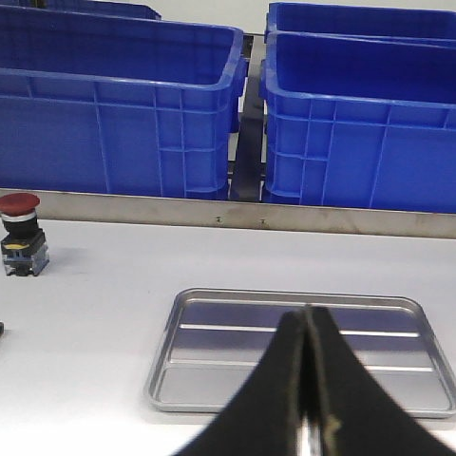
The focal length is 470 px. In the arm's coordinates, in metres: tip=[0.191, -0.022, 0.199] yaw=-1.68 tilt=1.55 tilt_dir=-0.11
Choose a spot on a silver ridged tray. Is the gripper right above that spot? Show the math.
Silver ridged tray: at (187, 332)
Where the gripper would land: below the image
Offset right in the image ≈ -0.085 m
Offset up in the image ≈ 0.244 m
Image right, in the arm's axes = (cos(yaw), sin(yaw)) = (cos(-1.68), sin(-1.68)) = (-0.109, -0.994)
Image up, in the arm's axes = (-sin(yaw), cos(yaw)) = (0.994, -0.109)
Move = offset right · image right + offset up · image up = -0.085 · (-0.109, -0.994) + 0.244 · (0.994, -0.109) = (0.252, 0.058) m
New position = tip + move = (0.191, -0.022) + (0.252, 0.058) = (0.443, 0.036) m
Length of the move = √(0.252² + 0.058²) = 0.259 m
Lined up (within 0.02 m)? 0.259 ≥ 0.02, so no
